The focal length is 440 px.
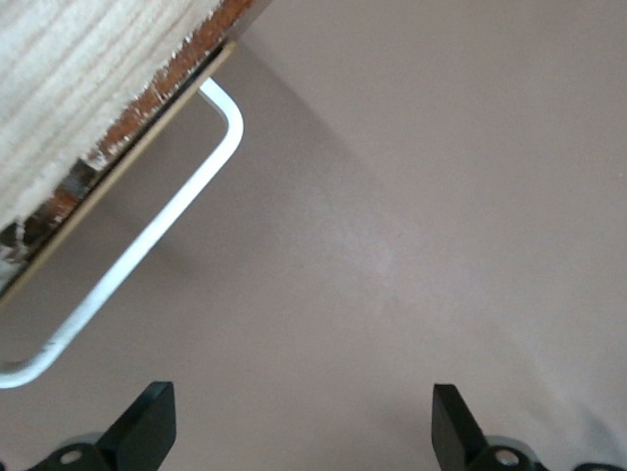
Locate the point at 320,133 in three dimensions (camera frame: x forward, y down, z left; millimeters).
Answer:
(370, -85, -6)

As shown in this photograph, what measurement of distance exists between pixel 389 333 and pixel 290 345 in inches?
3.70

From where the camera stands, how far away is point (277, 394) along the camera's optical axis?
38.3 cm

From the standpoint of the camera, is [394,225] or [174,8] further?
[394,225]

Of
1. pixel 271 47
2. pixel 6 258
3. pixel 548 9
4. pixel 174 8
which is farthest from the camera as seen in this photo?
pixel 548 9

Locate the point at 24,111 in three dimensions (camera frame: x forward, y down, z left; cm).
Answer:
(20.1, -5.5, 12.9)

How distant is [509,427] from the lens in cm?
45.7

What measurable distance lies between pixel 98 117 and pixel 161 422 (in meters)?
0.14

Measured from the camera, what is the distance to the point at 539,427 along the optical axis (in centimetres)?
46.9

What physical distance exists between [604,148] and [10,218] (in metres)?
0.51

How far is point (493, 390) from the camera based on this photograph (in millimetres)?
446

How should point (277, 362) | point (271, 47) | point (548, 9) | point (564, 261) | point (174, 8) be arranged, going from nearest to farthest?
1. point (174, 8)
2. point (271, 47)
3. point (277, 362)
4. point (548, 9)
5. point (564, 261)

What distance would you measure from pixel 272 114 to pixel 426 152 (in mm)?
144

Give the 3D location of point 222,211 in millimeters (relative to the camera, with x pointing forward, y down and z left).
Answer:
(356, -19, 72)

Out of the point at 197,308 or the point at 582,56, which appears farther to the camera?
the point at 582,56

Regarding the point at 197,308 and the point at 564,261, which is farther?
the point at 564,261

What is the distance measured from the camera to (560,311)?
1.506ft

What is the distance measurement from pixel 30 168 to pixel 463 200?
34.3cm

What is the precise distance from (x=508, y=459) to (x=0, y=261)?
0.18 m

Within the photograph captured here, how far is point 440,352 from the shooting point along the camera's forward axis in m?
0.42

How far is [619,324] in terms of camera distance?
1.589ft

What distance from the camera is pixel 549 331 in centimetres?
45.8

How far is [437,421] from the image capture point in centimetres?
14.3
